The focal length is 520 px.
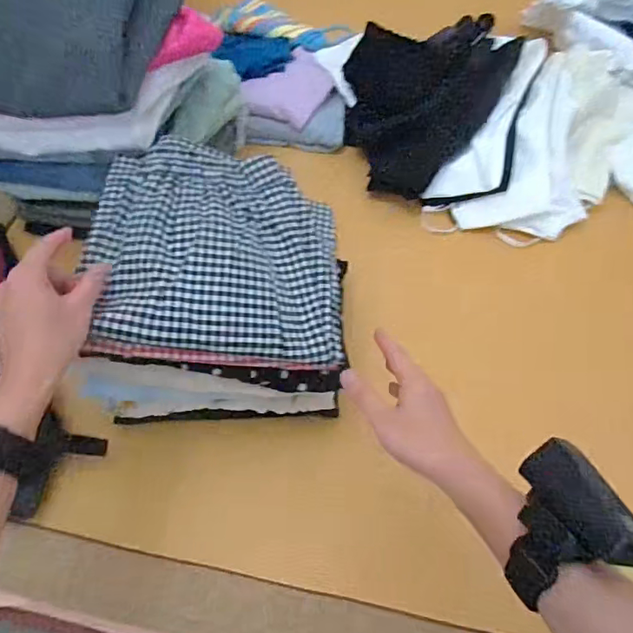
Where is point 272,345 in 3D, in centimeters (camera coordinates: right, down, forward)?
(-4.0, 2.5, 45.9)

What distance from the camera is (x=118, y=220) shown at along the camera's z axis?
489mm

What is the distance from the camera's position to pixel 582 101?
2.397 ft

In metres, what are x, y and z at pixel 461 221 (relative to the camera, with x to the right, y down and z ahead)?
(0.202, -0.133, 0.738)

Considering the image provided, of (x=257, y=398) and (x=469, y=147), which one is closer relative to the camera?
(x=257, y=398)

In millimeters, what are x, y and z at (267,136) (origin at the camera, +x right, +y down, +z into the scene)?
(-78, -279, 807)

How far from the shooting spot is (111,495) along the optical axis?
0.558 m

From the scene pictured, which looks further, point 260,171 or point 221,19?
point 221,19

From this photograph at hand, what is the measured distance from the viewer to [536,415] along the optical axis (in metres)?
0.526

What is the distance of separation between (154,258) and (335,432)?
0.282 m

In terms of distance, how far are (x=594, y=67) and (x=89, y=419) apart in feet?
2.685

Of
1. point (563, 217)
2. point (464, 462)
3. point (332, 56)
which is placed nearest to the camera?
point (464, 462)

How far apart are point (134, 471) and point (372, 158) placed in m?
0.541

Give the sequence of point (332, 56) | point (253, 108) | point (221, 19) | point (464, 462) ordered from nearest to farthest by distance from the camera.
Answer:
1. point (464, 462)
2. point (253, 108)
3. point (332, 56)
4. point (221, 19)

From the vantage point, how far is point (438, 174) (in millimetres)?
741

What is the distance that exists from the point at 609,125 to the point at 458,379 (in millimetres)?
488

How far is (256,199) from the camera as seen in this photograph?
1.716 feet

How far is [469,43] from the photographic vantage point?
0.811 meters

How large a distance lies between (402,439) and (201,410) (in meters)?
0.251

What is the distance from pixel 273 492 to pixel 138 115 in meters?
0.443

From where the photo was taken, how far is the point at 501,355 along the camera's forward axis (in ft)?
1.790

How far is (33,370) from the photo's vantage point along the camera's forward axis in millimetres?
354

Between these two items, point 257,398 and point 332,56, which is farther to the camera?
point 332,56
